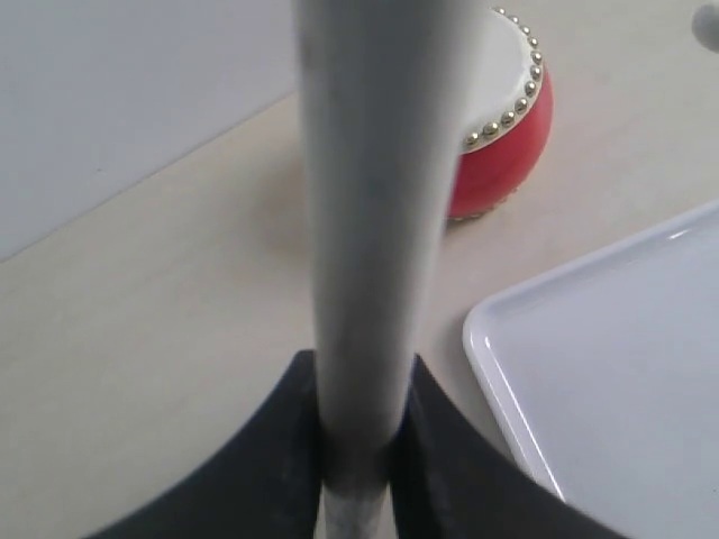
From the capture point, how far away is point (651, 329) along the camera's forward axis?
35.7 cm

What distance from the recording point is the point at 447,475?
0.238ft

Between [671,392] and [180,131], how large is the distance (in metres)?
0.428

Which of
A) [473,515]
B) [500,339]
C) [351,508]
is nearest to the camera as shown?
[473,515]

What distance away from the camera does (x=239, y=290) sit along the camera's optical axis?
17.48 inches

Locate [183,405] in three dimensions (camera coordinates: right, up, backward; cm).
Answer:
(-12.9, -12.0, -41.3)

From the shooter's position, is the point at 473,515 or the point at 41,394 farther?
the point at 41,394

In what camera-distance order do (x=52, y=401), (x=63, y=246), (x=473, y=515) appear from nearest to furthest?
(x=473, y=515), (x=52, y=401), (x=63, y=246)

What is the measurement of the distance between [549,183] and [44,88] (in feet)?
1.248

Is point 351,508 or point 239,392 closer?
point 351,508

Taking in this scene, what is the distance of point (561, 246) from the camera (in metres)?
0.396

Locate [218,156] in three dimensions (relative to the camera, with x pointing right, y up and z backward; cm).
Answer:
(-12.8, 8.0, -51.0)

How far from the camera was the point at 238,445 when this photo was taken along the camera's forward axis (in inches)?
3.12

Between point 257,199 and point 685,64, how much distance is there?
359mm

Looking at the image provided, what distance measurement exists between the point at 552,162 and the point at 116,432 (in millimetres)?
388

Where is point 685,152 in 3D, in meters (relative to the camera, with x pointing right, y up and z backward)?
(0.237, 0.066, -0.404)

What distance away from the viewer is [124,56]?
0.418 metres

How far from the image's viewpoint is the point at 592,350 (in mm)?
360

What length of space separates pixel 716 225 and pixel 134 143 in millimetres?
454

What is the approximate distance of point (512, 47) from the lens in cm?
34.6

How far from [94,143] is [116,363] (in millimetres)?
183

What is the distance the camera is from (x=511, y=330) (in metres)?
0.377
